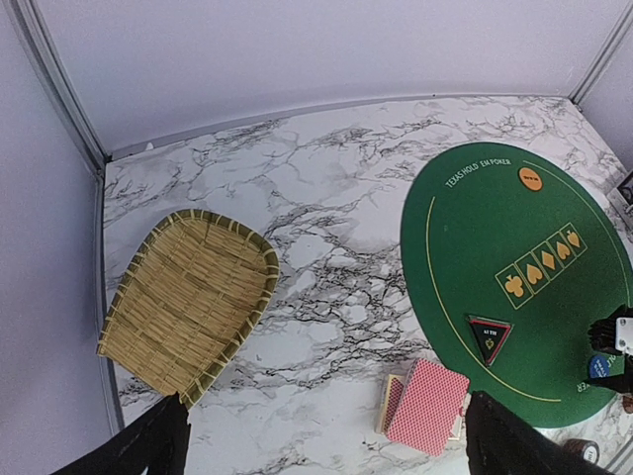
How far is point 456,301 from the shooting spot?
0.391 m

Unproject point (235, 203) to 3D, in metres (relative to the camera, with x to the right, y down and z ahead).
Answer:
(-0.115, -0.054, 0.433)

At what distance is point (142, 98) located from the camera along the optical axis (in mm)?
415

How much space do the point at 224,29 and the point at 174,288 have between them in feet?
1.125

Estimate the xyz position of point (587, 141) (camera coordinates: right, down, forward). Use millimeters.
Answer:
(656, -254, 617)

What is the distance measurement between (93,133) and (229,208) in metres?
0.266

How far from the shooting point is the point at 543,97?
678mm

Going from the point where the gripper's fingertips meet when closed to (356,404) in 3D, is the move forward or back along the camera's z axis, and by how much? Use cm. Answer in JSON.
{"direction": "forward", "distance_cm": 23.5}

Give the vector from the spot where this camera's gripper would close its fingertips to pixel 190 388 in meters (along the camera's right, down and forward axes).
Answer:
(-0.132, 0.090, 0.201)

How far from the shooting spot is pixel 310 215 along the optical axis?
1.425 feet

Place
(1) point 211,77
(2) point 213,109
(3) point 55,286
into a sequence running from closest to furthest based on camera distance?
(3) point 55,286 → (1) point 211,77 → (2) point 213,109

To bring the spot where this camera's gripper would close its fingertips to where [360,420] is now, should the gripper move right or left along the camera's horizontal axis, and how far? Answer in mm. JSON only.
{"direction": "right", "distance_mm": 39}

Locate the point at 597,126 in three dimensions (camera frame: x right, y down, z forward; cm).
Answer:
(80.4, -34.4, 70.3)

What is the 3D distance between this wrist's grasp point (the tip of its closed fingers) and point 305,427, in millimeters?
260

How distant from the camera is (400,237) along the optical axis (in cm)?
42.8

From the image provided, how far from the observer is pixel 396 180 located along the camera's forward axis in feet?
1.558

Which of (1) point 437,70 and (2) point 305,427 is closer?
(2) point 305,427

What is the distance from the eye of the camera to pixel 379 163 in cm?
48.9

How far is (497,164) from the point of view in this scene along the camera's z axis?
0.517m

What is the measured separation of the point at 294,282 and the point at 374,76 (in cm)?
38.9

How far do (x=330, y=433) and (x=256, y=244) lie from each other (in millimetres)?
222

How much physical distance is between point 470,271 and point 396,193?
0.151 m

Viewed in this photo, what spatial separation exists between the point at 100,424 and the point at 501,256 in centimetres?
57.2

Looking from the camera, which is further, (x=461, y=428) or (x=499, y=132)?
(x=499, y=132)

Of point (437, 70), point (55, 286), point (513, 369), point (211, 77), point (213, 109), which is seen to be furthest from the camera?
point (437, 70)

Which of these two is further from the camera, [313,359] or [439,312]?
[439,312]

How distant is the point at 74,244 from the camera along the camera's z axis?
0.359 metres
